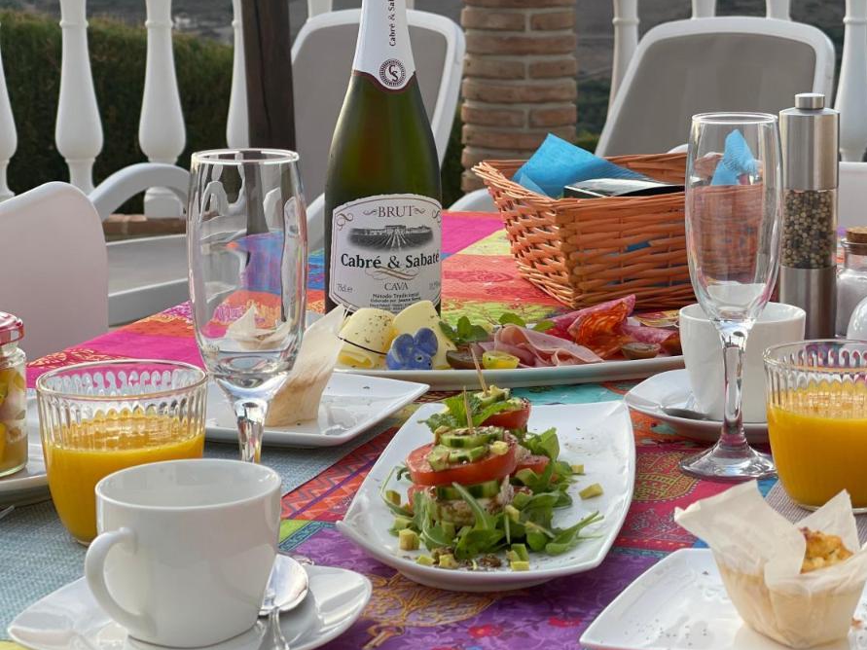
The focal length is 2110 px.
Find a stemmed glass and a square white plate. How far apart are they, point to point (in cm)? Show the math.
Stemmed glass: at (734, 260), depth ≈ 126.7 cm
Square white plate: at (577, 446), depth ≈ 132.8 cm
Offset across the image ≈ 15.0 cm
Depth offset = 132.8 - 126.7 = 6.1 cm
Total distance = √(offset across the image² + depth offset²) = √(15.0² + 6.1²) = 16.2 cm
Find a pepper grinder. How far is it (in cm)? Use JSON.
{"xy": [810, 211], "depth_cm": 143.3}
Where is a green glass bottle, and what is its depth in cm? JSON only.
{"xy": [384, 150], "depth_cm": 167.1}
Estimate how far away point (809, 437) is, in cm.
121.9
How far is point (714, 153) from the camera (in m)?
1.262
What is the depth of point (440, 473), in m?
1.157
